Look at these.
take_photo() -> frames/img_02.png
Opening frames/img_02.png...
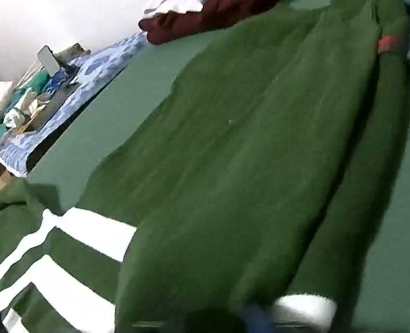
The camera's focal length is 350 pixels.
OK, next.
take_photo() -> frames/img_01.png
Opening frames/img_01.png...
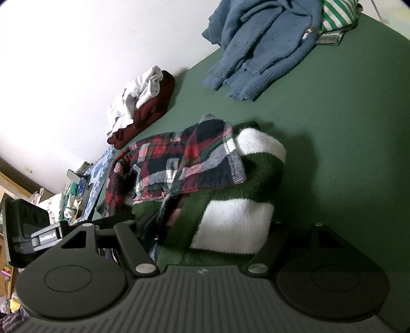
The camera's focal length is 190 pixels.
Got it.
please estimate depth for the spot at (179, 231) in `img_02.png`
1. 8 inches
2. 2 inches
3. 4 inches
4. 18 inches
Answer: 1
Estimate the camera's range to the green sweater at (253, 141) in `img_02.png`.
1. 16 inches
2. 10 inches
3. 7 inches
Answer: 2
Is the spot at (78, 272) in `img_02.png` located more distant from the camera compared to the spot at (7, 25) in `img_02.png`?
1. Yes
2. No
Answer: 2
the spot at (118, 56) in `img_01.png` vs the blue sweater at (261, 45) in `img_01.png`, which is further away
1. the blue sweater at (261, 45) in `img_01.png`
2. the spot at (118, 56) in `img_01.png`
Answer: 2
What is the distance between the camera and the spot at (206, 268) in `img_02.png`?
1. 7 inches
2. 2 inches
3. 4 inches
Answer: 1
